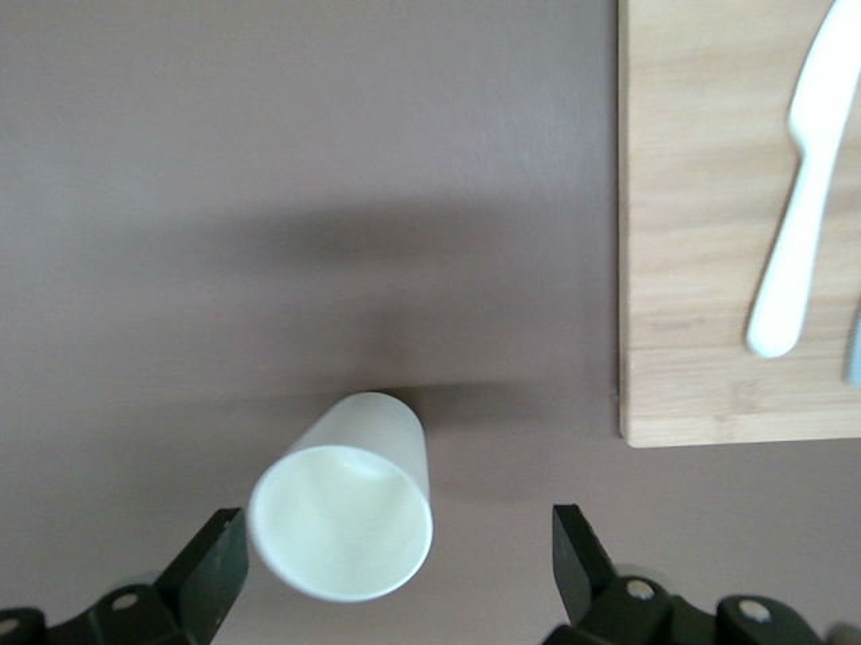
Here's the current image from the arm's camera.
(1) Need the left-right offset of the cup at (339,509) wrt the fingertips.
Solution: The TCP must translate sideways to align with the cup at (339,509), by 1.4 inches left.
(2) What depth would a depth sensor at the camera report for the cup at (339,509)?
Solution: The distance between the camera and the cup at (339,509) comes out to 10.5 inches.
